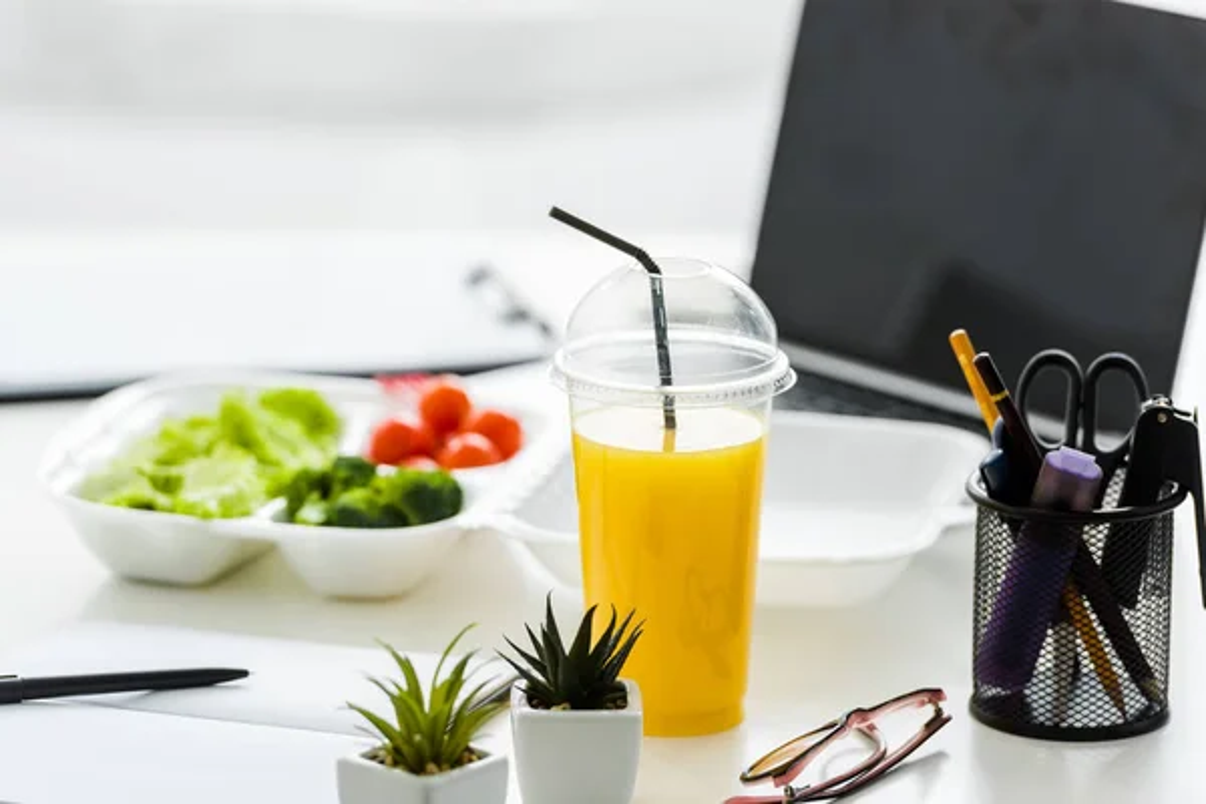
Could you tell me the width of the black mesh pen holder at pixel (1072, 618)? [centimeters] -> 7.9 cm
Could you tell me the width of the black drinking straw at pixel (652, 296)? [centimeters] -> 0.5 cm
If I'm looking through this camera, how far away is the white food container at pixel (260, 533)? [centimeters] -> 127.5 cm
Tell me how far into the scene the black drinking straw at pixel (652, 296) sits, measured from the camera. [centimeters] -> 114.9 cm
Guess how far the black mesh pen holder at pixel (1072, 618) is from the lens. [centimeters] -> 113.5 cm
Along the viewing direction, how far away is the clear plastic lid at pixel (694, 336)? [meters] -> 1.176 m
